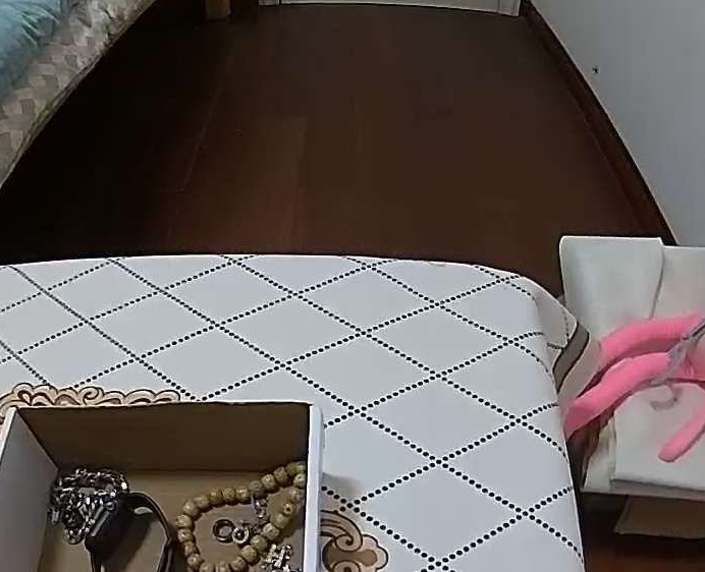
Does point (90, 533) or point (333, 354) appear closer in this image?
point (90, 533)

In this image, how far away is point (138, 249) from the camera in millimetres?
1194

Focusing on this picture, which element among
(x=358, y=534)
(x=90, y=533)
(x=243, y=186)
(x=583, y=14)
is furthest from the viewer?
(x=583, y=14)

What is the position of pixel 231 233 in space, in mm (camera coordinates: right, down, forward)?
(-235, -108, 1223)

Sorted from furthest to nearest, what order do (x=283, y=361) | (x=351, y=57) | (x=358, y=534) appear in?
(x=351, y=57), (x=283, y=361), (x=358, y=534)

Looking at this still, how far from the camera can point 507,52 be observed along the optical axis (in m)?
1.93

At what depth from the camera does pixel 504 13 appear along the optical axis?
2.20 meters

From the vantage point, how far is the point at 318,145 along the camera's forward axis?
1.45 m

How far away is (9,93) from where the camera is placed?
76.4cm

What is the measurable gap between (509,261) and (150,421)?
96.8 cm

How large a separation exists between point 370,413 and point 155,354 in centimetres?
16.1

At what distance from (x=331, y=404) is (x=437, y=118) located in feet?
4.23

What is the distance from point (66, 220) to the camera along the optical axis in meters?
1.27

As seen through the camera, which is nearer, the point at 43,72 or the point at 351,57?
the point at 43,72

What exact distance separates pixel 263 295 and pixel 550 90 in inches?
60.99

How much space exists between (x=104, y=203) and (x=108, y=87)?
623 mm

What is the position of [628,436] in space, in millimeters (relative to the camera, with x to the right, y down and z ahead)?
(323, 164, 670)

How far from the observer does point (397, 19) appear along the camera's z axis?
6.839 ft

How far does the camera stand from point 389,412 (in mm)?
402

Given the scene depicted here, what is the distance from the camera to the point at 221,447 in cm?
34.7

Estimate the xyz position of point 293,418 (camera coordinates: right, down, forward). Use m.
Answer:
(-0.031, 0.070, 0.329)

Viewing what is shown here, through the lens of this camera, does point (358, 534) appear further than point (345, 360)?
No

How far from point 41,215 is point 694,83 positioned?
4.464 feet
